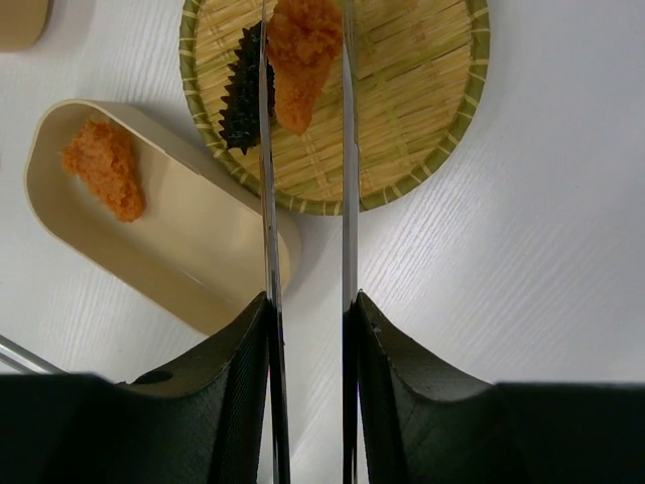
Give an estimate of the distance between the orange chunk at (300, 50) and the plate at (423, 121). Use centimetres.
Roughly 8.0 centimetres
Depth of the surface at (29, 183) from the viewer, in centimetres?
Roughly 26.2 centimetres
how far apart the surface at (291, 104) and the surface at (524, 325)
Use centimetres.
Roughly 21.6 centimetres
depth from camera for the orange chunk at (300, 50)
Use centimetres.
Roughly 20.3 centimetres
